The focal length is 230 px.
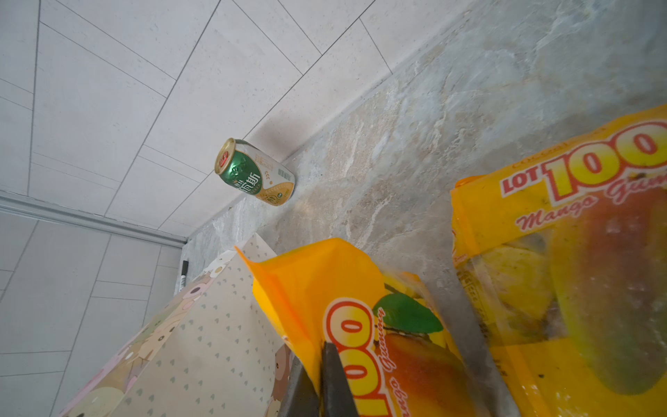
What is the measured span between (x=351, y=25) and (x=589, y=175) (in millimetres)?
285

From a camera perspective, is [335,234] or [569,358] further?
[335,234]

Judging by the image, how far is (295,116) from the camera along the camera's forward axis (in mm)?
393

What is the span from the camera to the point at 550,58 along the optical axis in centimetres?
19.8

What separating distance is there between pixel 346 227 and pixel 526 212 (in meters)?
0.19

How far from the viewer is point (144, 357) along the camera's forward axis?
15.7 centimetres

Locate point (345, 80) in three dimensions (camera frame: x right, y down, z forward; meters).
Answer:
(0.035, -0.199, 0.346)

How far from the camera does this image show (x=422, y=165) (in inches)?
9.81

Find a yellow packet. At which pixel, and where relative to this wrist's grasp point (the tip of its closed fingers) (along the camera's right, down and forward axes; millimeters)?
(361,307), offset (20, -13, 17)

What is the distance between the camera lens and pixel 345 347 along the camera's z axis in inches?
3.78

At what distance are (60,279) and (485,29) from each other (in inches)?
35.34

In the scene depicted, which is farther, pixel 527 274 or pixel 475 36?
pixel 475 36

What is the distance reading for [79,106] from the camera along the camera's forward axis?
35.3 centimetres

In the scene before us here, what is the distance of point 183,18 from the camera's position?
10.76 inches

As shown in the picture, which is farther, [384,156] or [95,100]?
[95,100]

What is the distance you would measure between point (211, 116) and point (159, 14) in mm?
133

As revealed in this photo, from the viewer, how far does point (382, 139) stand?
0.30 meters

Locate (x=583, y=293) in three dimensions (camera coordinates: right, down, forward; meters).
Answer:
(0.124, 0.030, 0.110)
